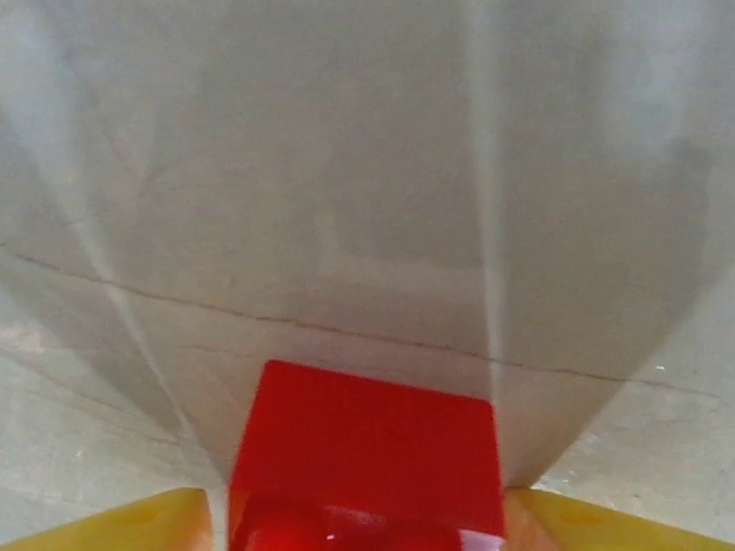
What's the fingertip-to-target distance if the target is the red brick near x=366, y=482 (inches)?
1.3 inches
